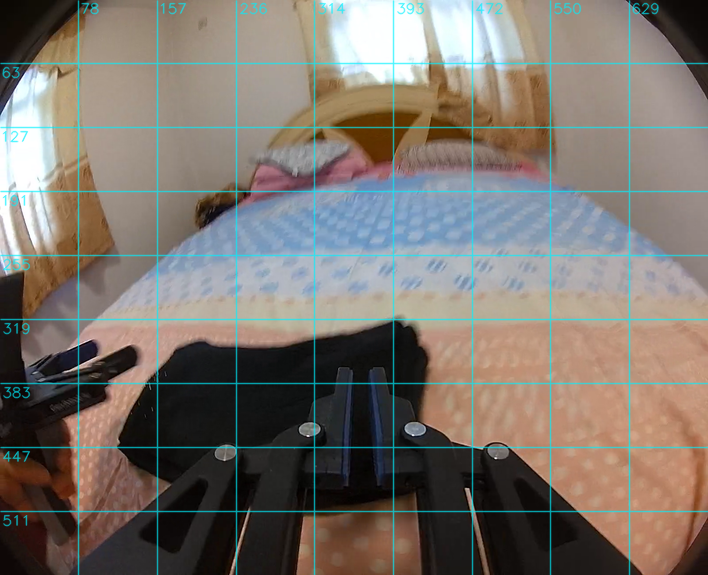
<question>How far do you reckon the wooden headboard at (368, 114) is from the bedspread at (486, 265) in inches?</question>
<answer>57.7</answer>
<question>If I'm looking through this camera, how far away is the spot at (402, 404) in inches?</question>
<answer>3.7</answer>
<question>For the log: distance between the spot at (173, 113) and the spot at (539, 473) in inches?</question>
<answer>100.9</answer>
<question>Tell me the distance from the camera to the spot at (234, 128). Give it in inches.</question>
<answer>59.6</answer>
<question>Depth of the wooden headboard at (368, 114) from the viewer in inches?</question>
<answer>53.1</answer>
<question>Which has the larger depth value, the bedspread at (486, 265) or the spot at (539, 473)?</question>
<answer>bedspread at (486, 265)</answer>
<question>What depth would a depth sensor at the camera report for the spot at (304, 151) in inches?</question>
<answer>46.4</answer>
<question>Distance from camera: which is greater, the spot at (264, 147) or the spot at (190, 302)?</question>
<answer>spot at (264, 147)</answer>
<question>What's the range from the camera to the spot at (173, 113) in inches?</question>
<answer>53.5</answer>
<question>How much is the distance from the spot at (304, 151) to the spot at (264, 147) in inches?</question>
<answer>25.2</answer>
